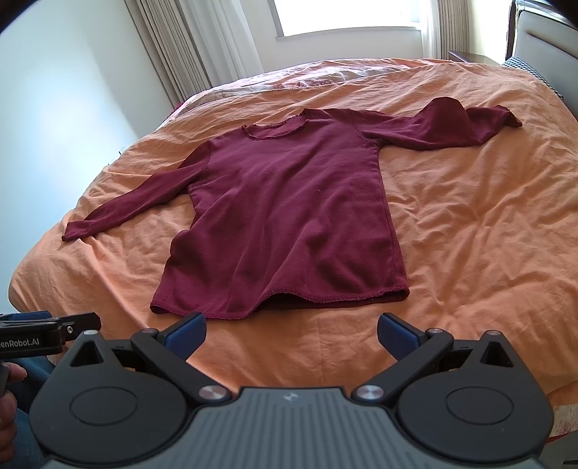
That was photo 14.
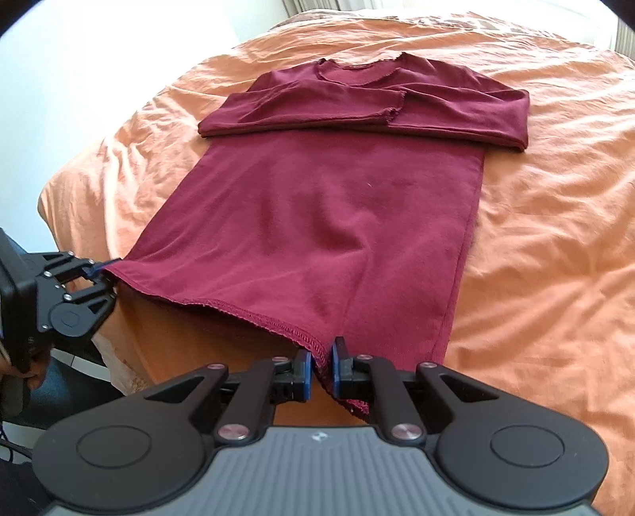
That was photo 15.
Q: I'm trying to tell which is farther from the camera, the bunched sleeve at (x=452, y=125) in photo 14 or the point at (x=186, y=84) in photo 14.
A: the point at (x=186, y=84) in photo 14
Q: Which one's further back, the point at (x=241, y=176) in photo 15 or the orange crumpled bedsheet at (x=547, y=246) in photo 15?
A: the point at (x=241, y=176) in photo 15
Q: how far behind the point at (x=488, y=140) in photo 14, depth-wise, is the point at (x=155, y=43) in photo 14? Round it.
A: 148 centimetres
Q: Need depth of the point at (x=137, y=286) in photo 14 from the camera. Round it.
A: 41 centimetres
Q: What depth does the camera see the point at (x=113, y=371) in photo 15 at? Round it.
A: 36 centimetres
